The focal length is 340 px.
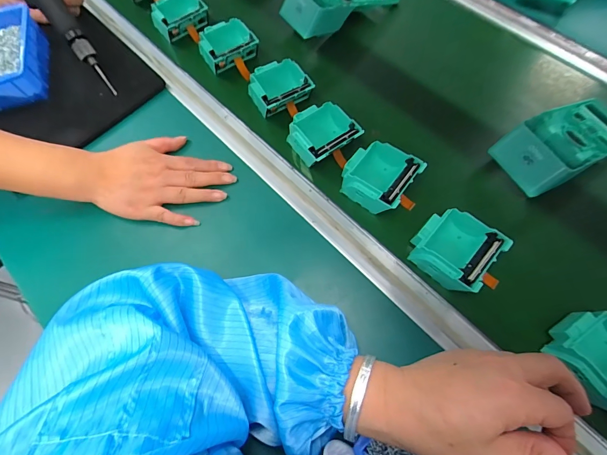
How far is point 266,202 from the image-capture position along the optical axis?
1.387 feet

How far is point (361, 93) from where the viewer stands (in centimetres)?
50.6

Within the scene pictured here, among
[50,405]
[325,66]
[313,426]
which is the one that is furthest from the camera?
[325,66]

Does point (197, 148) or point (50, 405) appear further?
point (197, 148)

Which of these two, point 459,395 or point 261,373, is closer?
point 459,395

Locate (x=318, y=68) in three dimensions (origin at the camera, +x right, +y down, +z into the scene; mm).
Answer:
(23, -246, 525)

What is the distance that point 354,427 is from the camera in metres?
0.244

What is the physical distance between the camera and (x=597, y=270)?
391 millimetres

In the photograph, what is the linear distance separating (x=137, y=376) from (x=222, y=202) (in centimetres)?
24.5

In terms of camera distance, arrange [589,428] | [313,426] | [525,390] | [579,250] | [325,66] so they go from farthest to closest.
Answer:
[325,66] > [579,250] > [589,428] > [313,426] > [525,390]

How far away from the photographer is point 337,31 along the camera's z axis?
21.12 inches

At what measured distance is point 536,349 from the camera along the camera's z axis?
1.158ft

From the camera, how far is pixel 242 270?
16.02 inches

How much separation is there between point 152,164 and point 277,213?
166 millimetres

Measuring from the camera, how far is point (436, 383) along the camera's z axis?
0.243 meters

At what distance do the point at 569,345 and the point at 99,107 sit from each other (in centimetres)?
63.0

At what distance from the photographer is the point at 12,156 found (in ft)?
1.190

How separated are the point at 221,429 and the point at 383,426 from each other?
11.1cm

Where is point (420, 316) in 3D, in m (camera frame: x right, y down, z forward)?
(0.124, 0.095, 0.360)

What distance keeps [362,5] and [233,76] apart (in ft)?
0.738

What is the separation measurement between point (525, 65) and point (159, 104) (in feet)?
1.824

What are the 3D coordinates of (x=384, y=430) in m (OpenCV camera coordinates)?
(0.057, 0.142, 0.237)

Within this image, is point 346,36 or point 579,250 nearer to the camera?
point 579,250
